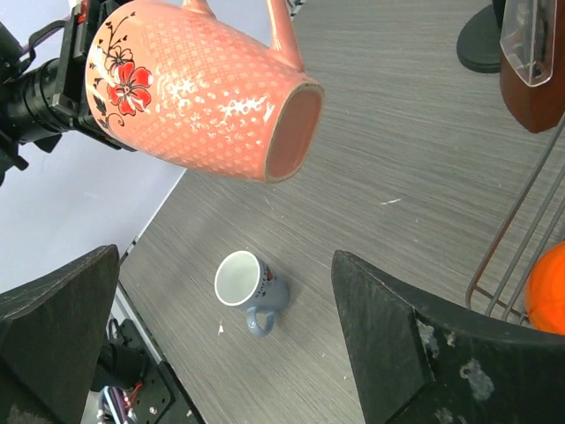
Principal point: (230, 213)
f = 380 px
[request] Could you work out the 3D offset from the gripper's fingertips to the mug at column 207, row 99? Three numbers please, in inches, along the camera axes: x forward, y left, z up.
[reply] [0.5, 0.3, 2.6]
